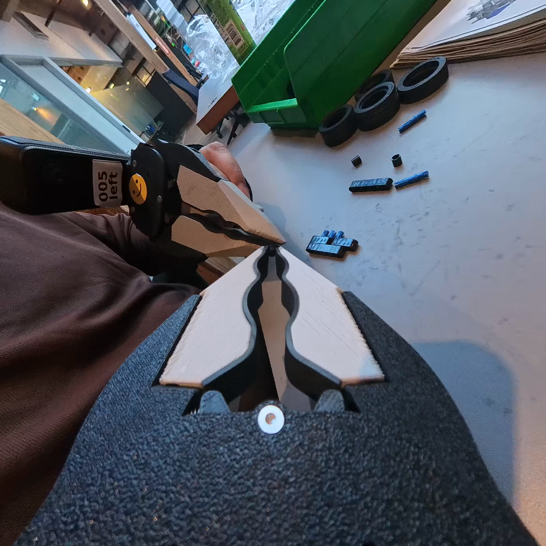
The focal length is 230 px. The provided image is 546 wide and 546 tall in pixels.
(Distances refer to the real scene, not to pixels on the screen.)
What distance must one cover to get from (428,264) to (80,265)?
0.343 metres

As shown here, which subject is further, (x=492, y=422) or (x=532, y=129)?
(x=532, y=129)

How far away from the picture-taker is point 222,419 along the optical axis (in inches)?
2.03

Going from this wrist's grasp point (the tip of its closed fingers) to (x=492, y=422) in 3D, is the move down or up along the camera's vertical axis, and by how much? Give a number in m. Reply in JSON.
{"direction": "down", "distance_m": 0.079}

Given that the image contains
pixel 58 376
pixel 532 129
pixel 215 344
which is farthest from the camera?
pixel 58 376

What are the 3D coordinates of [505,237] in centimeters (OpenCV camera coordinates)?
(13.2, -2.0, 13.0)

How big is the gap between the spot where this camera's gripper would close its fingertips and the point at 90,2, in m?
7.682

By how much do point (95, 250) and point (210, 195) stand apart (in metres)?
0.225

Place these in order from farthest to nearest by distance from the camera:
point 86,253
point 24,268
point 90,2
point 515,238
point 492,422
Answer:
point 90,2
point 86,253
point 24,268
point 515,238
point 492,422

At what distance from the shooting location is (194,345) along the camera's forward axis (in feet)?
0.242

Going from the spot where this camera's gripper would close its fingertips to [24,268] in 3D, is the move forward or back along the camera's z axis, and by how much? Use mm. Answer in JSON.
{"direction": "forward", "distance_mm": 68}

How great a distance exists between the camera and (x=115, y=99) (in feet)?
15.430

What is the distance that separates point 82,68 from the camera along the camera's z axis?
4428 millimetres

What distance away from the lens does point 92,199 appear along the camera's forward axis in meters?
0.182

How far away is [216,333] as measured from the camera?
78 millimetres

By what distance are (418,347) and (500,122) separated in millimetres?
175

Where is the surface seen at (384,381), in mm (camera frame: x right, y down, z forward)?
(31, 30, 64)

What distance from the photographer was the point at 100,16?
4.655 m

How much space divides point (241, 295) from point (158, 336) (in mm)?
33

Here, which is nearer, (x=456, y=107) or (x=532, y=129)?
(x=532, y=129)

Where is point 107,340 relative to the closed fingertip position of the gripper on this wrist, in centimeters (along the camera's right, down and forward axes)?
(-16.2, 8.1, 7.3)

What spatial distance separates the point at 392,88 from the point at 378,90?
0.97 inches

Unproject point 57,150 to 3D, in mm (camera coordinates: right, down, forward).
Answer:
(-140, -80, 149)

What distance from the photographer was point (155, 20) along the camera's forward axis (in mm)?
3815

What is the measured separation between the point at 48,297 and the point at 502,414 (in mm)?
340

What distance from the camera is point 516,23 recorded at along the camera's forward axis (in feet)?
0.572

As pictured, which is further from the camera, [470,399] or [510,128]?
[510,128]
